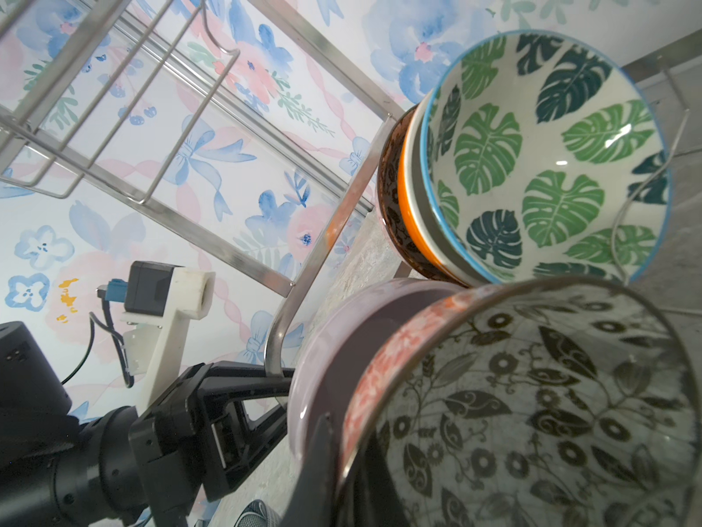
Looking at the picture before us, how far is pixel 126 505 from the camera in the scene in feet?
0.567

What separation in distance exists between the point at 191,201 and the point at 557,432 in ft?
2.168

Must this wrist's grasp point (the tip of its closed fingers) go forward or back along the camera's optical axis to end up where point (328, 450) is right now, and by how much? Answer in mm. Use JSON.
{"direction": "back", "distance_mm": 25}

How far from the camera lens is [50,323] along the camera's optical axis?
50.3 centimetres

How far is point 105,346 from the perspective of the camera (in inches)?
21.12

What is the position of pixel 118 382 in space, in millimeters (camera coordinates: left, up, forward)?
(436, -209, 544)

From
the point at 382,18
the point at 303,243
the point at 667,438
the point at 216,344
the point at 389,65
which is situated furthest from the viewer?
the point at 303,243

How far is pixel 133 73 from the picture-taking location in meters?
0.565

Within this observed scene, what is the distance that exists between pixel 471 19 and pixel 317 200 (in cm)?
48.0

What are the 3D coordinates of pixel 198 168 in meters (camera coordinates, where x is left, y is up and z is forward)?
(0.319, 0.185, 0.608)

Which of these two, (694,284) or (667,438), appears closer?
(667,438)

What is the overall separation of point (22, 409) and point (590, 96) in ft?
1.131

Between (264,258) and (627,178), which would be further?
(264,258)

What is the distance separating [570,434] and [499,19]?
0.313m

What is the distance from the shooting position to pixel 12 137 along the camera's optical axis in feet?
0.499

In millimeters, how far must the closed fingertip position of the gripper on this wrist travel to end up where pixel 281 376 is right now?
134

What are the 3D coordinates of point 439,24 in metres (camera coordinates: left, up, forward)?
(-0.089, 0.225, 0.298)

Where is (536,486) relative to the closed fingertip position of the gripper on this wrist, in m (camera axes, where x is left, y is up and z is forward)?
(-0.077, -0.033, 0.025)

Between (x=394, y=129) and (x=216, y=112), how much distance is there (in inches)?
22.99

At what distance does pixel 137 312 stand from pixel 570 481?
236mm

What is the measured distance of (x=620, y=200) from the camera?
0.156 metres

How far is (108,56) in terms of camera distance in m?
0.550

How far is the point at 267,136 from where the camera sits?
64.3cm

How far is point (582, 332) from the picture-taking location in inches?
4.05

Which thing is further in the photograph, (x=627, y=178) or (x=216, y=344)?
(x=216, y=344)

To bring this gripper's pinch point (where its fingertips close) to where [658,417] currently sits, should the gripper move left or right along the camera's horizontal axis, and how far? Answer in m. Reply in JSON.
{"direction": "right", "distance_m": 0.106}

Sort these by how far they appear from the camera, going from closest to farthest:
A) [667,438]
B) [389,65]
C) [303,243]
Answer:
1. [667,438]
2. [389,65]
3. [303,243]
